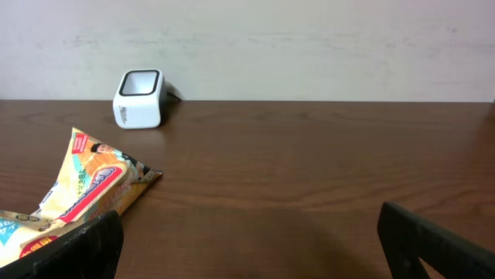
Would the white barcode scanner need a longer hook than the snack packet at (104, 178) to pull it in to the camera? yes
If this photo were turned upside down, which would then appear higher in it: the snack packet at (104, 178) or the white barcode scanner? the snack packet
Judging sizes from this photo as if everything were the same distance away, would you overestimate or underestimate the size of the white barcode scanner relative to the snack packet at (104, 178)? underestimate
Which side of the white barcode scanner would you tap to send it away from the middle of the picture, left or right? right
